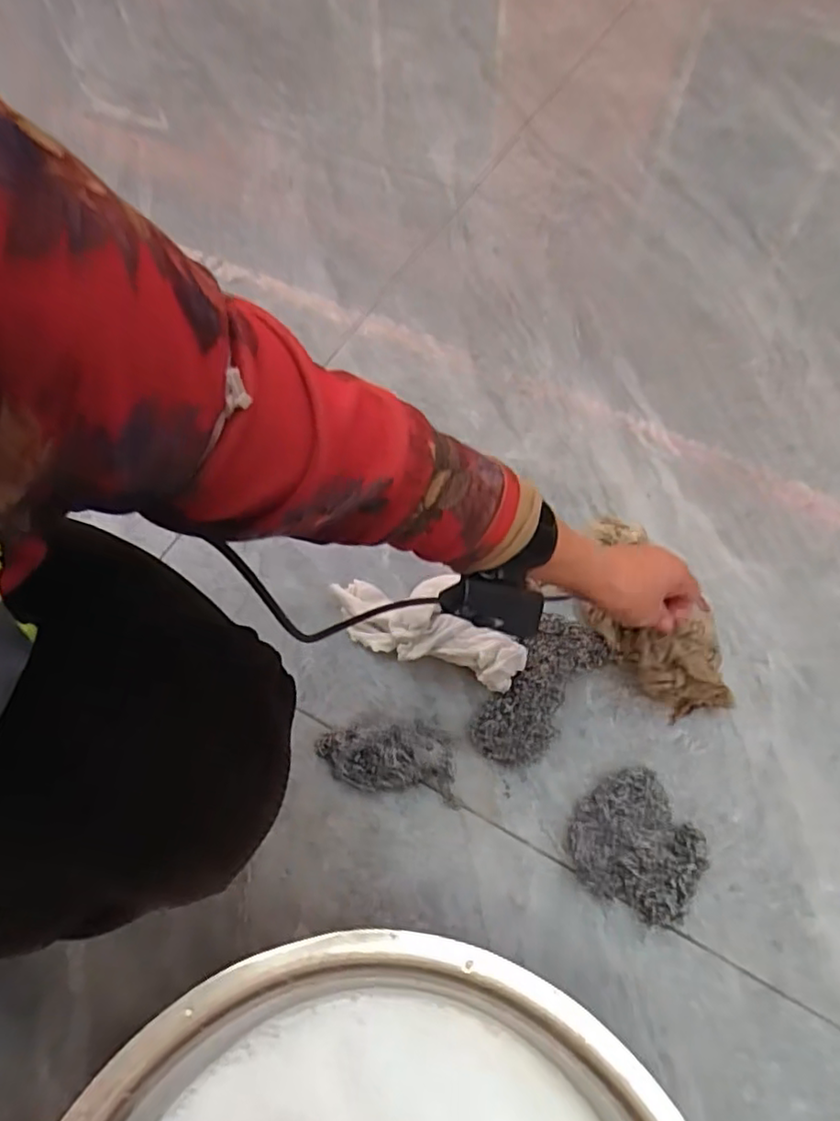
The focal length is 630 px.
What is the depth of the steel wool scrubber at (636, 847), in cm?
53.4
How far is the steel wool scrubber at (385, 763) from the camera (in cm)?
56.7
